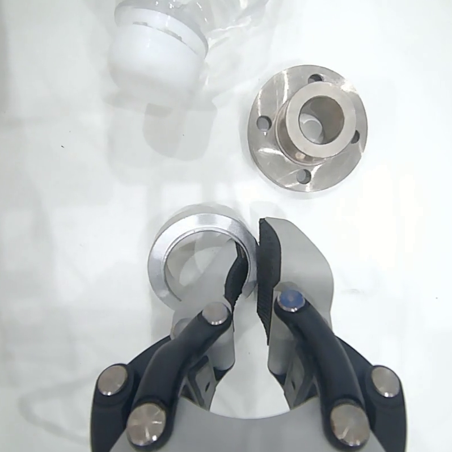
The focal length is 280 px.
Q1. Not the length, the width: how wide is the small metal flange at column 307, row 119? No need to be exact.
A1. 6 cm.

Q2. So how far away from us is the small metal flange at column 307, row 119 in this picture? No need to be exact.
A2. 13 cm.

